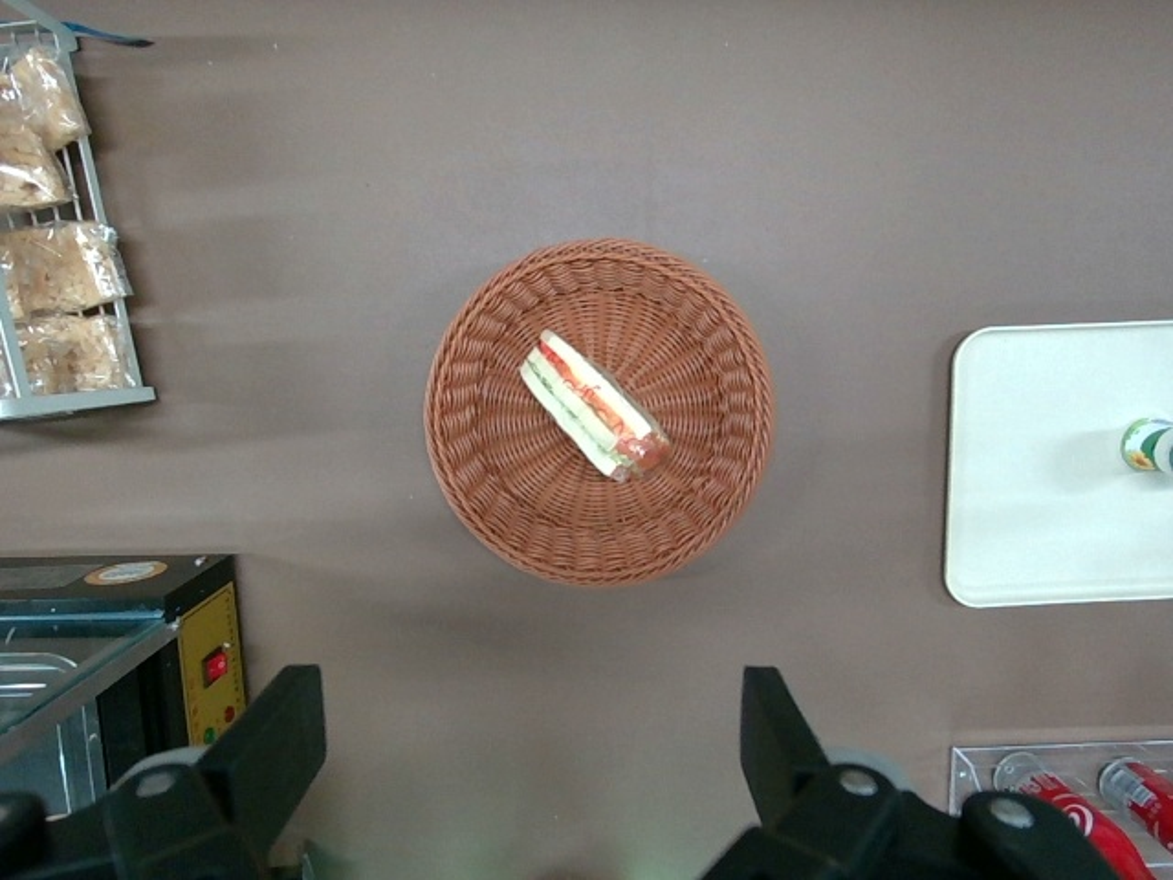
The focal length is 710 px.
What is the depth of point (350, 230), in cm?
59.4
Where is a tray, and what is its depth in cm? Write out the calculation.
Pixel: (1045, 461)
Edge pixels: (1058, 325), (1058, 602)
Span in pixels = 602 − 325 = 277 px
Physical span ≈ 25.4 cm
Depth = focal length × physical span / span in pixels = 710 × 25.4 / 277 = 65.1 cm
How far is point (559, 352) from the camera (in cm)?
56.4
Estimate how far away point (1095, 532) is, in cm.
64.7
